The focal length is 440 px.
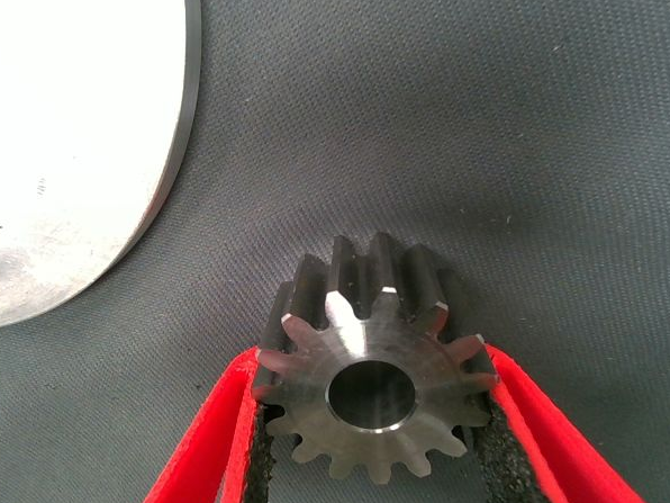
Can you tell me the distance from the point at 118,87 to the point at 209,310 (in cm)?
4.8

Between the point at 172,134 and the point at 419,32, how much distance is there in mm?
46

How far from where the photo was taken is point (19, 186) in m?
0.082

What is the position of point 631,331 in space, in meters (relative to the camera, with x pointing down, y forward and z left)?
(0.017, 0.091, -0.062)

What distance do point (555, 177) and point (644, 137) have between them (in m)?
0.016

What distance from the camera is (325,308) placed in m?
0.078

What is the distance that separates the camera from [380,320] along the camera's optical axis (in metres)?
0.070

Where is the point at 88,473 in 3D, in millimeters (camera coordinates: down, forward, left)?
(62, 118, 69)

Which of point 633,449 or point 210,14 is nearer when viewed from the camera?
point 210,14

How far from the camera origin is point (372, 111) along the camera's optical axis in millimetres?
78

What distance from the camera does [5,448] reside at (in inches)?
4.59

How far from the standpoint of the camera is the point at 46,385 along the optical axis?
10.7cm

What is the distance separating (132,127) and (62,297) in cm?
4.1

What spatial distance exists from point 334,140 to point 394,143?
0.43 inches

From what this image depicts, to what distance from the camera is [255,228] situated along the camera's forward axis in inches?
3.45

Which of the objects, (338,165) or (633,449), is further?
(633,449)

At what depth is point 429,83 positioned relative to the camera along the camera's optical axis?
76 mm

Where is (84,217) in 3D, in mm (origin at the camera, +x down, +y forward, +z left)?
(-7, 84, 49)

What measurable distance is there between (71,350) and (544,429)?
10.3 cm

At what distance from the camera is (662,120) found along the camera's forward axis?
76mm

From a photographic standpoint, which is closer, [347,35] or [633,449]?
[347,35]
